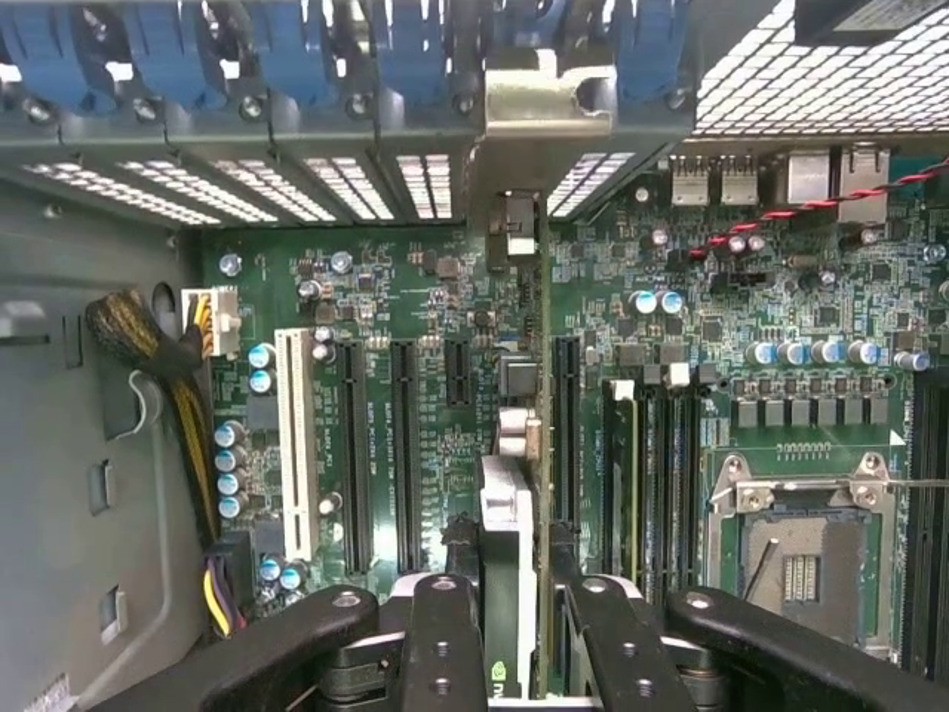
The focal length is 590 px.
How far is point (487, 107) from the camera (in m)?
0.112
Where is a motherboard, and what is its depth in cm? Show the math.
Position in the image: (730, 386)
Edge pixels: (212, 380), (911, 425)
Size in pixels = √((911 − 212)² + (425 − 380)²) = 700 px
Physical size ≈ 27.9 cm
Distance = focal length × physical size / size in pixels = 590 × 27.9 / 700 = 23.5 cm
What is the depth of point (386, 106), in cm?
11.3
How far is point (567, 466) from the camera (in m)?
0.227
